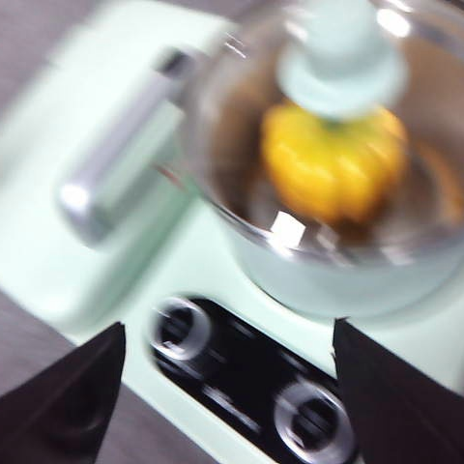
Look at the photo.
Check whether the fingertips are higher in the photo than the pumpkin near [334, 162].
No
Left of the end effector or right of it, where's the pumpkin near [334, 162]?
Right
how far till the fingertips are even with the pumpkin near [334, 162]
13.0 centimetres
